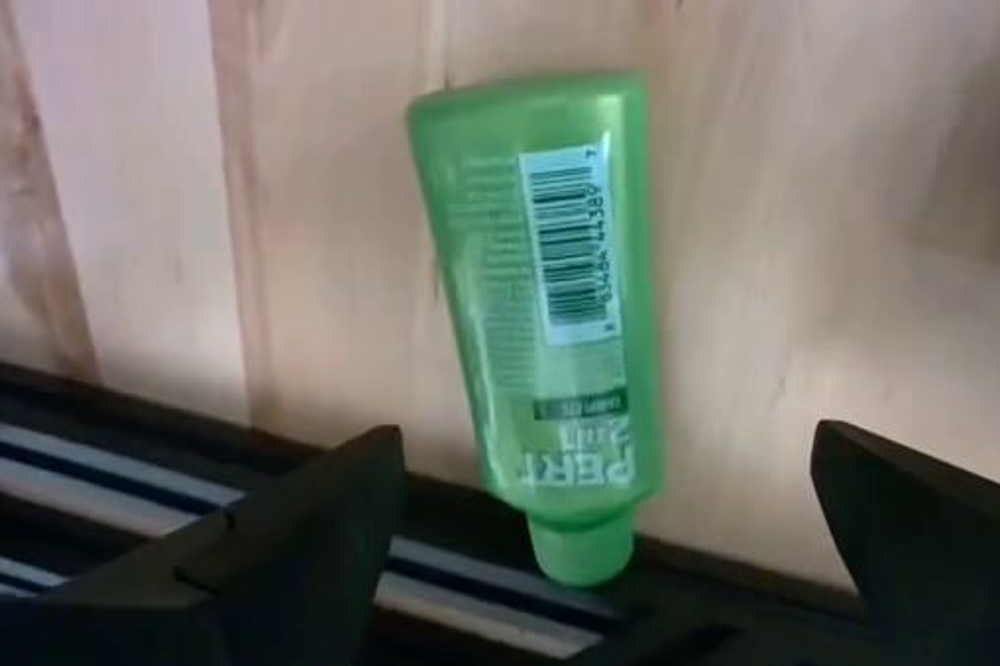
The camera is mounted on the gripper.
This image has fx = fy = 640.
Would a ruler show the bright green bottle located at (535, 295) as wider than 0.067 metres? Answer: Nope
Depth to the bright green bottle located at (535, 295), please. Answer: About 103 millimetres.
